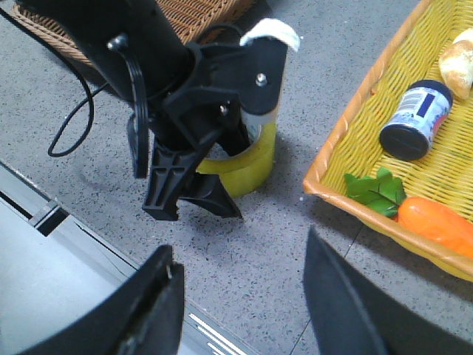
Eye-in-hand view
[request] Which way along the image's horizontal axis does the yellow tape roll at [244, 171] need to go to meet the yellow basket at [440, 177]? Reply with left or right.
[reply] right
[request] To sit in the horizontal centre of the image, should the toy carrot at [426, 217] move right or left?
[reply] left
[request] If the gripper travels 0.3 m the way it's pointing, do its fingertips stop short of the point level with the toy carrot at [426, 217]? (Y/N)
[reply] N
